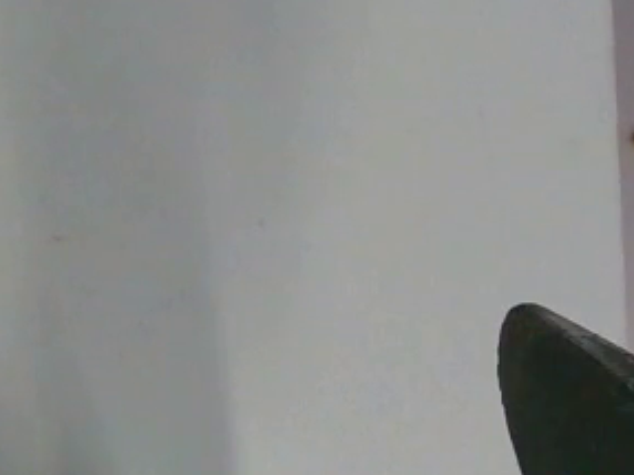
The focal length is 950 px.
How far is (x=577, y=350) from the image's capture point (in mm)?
121

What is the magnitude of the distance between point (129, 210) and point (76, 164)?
0.026 m

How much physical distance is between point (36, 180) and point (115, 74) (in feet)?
0.158

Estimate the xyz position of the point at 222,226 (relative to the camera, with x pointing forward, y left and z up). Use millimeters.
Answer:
(350, 36, 4)

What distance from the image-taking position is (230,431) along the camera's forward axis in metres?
0.366

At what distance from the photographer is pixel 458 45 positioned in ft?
1.153

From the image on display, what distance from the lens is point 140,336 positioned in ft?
1.160

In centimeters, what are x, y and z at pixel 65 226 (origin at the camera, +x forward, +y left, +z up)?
(34.1, 9.3, 0.4)

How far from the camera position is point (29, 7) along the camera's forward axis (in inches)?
12.80

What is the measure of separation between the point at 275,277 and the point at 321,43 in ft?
0.288

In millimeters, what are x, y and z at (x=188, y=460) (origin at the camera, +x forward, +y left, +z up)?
(366, 50, -86)

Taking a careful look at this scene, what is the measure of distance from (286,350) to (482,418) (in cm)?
8.2

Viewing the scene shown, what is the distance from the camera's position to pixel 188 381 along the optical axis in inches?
14.16

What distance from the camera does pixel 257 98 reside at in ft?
1.128

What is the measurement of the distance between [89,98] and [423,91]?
12.1 cm

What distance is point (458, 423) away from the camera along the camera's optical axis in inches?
14.93

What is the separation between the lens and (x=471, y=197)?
1.191 ft

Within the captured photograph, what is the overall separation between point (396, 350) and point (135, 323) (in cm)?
10.0
